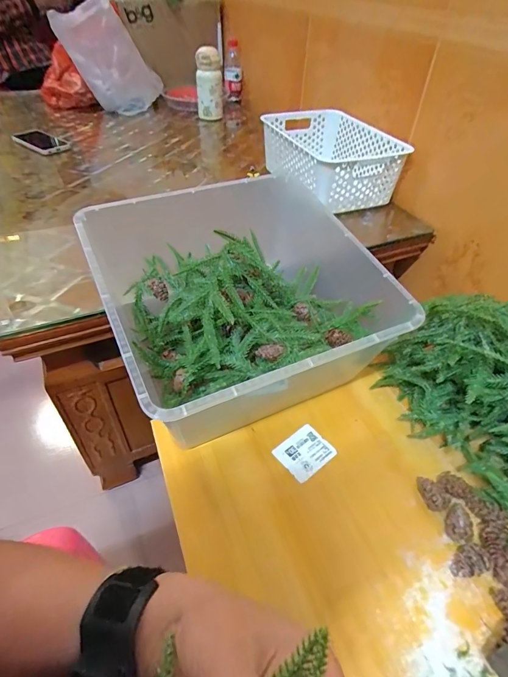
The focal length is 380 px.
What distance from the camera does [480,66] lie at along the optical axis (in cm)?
61.4

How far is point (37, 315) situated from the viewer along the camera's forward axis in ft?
1.780

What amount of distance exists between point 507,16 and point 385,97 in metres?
0.852

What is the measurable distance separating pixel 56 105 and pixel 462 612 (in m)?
1.744

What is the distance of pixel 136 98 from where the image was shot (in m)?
1.364

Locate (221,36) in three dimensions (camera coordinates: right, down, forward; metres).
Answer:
(-0.129, -1.199, 1.523)

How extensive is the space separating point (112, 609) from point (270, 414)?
0.280 metres

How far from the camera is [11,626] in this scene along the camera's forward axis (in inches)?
9.05

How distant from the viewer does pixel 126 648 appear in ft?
0.664

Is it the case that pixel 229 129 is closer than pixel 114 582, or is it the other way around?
pixel 114 582

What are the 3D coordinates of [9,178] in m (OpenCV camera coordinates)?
(-0.582, -0.380, 0.912)

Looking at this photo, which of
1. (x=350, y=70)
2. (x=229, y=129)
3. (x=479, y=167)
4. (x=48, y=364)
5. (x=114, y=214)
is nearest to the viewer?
(x=114, y=214)

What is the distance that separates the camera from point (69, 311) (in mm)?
546

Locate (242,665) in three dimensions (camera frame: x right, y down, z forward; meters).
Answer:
(-0.005, 0.136, 0.160)

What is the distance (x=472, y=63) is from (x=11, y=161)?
1053 millimetres

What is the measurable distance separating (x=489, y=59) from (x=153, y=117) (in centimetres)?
112.5

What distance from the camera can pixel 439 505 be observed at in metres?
0.378

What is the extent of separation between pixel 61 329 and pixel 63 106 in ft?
3.973

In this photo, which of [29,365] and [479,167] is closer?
[479,167]

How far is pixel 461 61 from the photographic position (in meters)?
0.650

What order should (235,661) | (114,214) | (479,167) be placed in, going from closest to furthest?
(235,661)
(114,214)
(479,167)

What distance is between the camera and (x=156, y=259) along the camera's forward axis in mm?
541

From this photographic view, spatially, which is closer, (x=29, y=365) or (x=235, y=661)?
(x=235, y=661)
